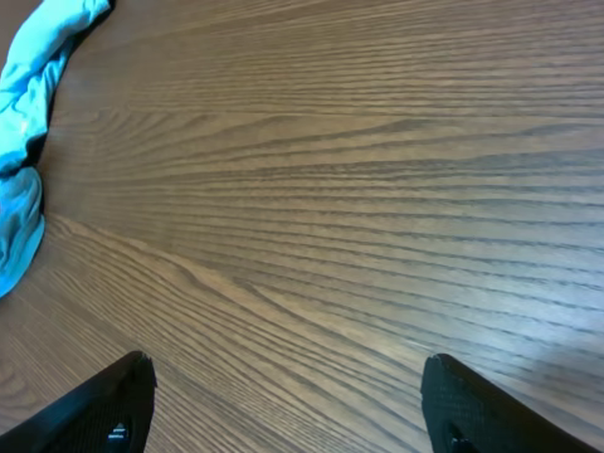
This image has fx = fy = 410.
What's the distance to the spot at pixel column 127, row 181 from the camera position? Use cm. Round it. 38
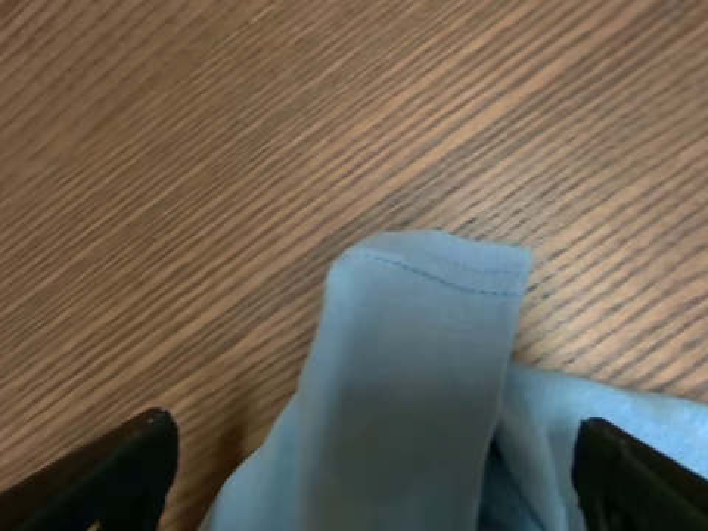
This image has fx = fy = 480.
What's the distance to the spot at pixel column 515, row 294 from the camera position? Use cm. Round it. 12
